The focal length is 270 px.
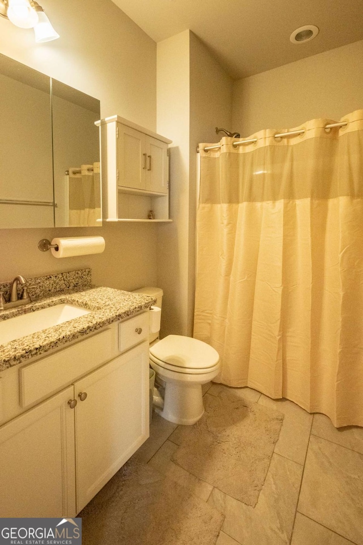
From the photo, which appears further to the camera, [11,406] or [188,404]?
[188,404]

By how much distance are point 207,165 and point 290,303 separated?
3.73 ft

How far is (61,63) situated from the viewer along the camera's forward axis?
1348 millimetres

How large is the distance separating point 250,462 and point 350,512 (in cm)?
44

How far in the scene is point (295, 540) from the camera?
41.9 inches

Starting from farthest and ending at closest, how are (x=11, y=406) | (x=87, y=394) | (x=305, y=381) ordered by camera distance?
(x=305, y=381) > (x=87, y=394) > (x=11, y=406)

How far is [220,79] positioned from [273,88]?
459mm

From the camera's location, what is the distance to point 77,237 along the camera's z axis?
148 cm

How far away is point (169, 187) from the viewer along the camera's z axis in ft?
6.69

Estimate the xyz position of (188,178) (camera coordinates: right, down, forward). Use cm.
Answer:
(5, -69, 196)

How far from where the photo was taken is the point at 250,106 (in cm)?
238

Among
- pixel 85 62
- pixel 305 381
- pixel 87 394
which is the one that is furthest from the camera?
pixel 305 381

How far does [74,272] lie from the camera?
1499 millimetres

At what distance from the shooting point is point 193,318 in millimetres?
2150

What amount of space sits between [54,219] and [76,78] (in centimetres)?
79

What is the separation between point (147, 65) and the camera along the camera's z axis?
1.92 metres

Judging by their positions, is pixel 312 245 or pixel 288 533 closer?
pixel 288 533

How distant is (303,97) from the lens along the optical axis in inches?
84.4

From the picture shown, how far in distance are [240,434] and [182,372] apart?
53 cm

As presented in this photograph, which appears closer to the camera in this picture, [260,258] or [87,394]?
[87,394]

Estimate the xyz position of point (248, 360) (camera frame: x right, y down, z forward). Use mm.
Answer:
(500, 651, 1978)

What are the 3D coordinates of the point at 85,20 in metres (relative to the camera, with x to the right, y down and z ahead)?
(-0.52, -1.38, 1.46)

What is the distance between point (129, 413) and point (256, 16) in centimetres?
246
